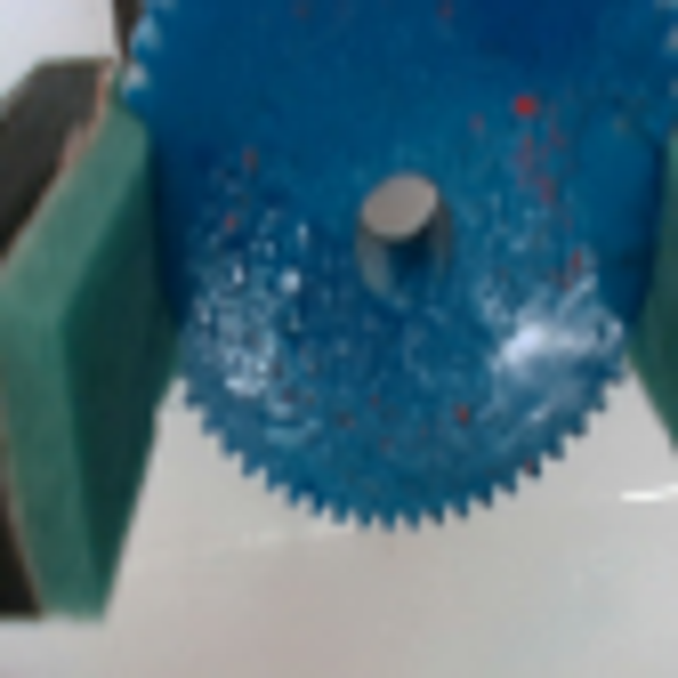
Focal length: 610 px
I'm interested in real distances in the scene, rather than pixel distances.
Straight-line distance, the spot at (536, 512) to the spot at (221, 649): 25.1 centimeters.
Straight-line distance, the spot at (601, 544) to the spot at (512, 528): 7.3 centimeters.
Straight-line distance, the spot at (601, 625) to the spot at (633, 649): 4.1 centimeters.
The range from the camera to the spot at (601, 625) is 42.1 centimeters.
The range from the camera to the spot at (173, 641) is 42.2 centimeters.
Judging by eye, the spot at (601, 544) is 40.3 centimeters from the camera.
The distance from the camera to the spot at (536, 512) comes out to 38.9 centimeters.
